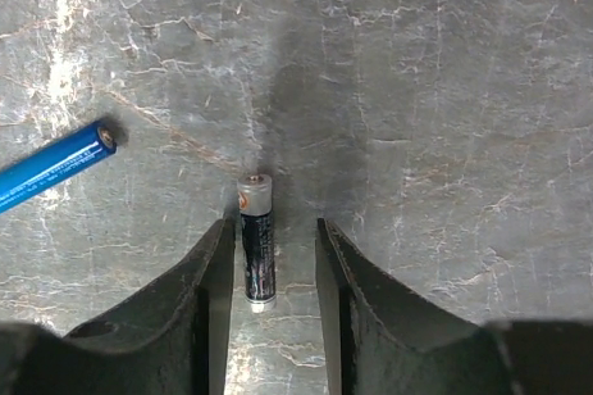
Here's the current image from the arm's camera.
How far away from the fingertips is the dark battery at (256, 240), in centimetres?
Close to 0.6 cm.
